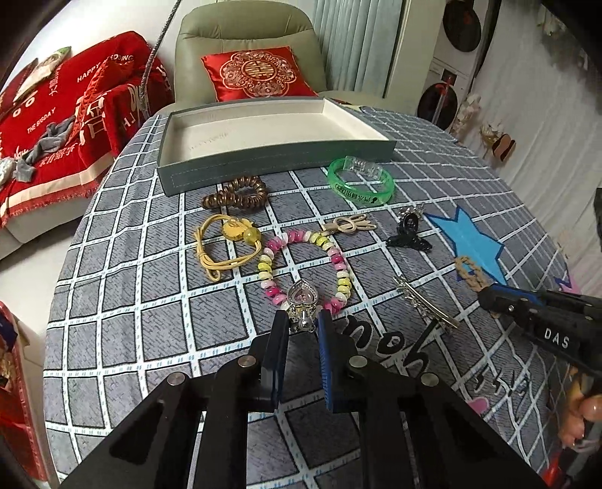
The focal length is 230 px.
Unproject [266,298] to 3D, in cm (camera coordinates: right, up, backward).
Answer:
(-2.4, -2.7, -14.8)

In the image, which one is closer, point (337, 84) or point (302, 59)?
point (302, 59)

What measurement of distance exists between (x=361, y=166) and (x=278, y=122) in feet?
0.577

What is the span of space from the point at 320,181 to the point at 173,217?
15.2cm

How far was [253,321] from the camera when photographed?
13.7 centimetres

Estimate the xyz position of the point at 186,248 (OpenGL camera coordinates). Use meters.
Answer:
(-0.092, 0.007, -0.165)

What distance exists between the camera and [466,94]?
1.276 m

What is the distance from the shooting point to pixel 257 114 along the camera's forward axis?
35.2 cm

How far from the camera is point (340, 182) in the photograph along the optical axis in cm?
21.9

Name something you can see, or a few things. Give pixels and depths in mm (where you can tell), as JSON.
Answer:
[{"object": "pale green leather armchair", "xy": [246, 26]}, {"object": "red embroidered cushion", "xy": [257, 77], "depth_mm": 688}, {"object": "charm", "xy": [301, 301], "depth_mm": 145}, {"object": "red lettered throw", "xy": [71, 108]}]

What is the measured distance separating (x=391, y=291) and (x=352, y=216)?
0.255ft

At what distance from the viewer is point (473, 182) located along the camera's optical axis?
32.0 centimetres

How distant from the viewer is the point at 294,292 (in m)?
0.149

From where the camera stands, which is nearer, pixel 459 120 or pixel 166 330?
pixel 166 330

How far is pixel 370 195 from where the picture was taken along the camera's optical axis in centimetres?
21.2

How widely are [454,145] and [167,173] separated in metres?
0.608

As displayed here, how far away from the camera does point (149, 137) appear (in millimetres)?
293

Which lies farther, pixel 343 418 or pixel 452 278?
pixel 452 278
